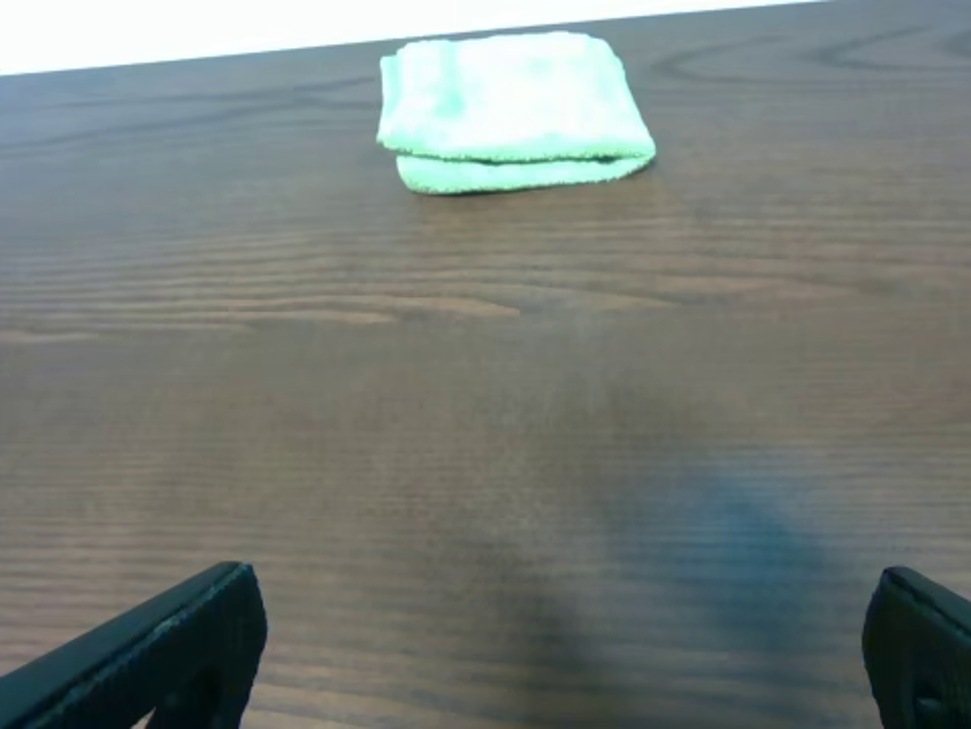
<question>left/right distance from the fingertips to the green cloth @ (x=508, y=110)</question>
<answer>Left: 1 in.</answer>
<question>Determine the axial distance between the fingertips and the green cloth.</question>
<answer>13 in.</answer>
